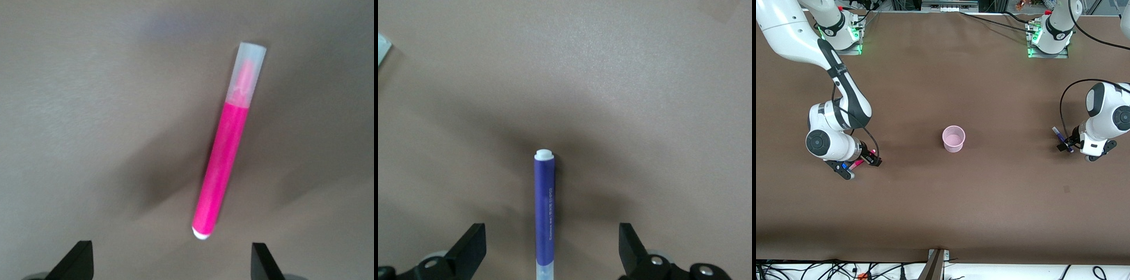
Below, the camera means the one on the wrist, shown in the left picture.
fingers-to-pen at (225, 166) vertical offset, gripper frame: Up: 2 inches
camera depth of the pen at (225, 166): 7 inches
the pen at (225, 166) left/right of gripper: Right
